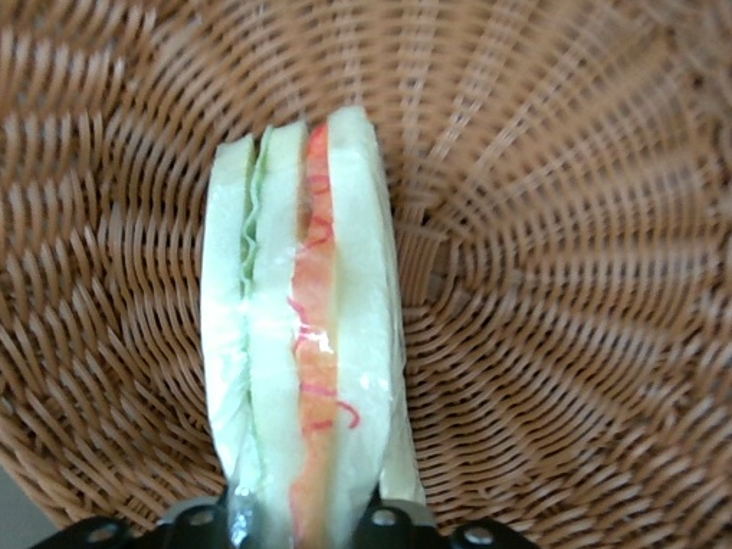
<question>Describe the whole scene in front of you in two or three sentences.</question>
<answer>A wrapped sandwich with pale bread, a green layer and an orange-red filling is in front of a brown woven wicker basket. Parts of my dark gripper are visible at the bottom edge, by the lower end of the sandwich. Nothing else is in the basket.</answer>
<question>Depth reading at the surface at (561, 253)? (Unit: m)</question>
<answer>Around 0.20 metres.</answer>
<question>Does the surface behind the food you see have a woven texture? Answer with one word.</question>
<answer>Yes</answer>
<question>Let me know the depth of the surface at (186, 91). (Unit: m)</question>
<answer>Around 0.19 metres.</answer>
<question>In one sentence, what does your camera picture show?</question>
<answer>It shows a packaged sandwich with green and orange-red layers at my gripper, over a brown wicker basket.</answer>
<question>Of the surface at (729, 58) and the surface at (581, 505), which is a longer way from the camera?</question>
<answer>The surface at (581, 505).</answer>
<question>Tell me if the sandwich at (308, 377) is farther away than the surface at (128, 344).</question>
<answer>No.</answer>
